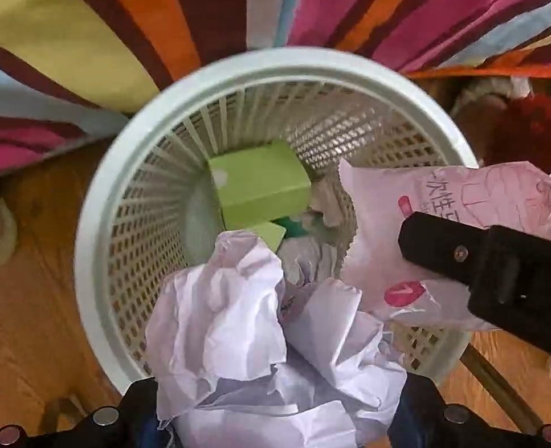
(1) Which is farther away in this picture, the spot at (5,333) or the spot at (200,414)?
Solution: Of the spot at (5,333) and the spot at (200,414), the one sitting further away is the spot at (5,333).
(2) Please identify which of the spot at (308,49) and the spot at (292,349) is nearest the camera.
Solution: Depth-wise, of the spot at (308,49) and the spot at (292,349), the nearer is the spot at (292,349).
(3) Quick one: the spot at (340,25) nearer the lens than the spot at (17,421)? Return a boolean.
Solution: true
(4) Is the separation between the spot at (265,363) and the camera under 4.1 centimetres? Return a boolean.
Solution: false
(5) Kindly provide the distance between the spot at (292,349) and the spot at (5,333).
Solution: The direct distance between the spot at (292,349) and the spot at (5,333) works out to 47.9 centimetres.
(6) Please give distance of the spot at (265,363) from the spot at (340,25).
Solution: The real-world distance between the spot at (265,363) and the spot at (340,25) is approximately 15.6 centimetres.
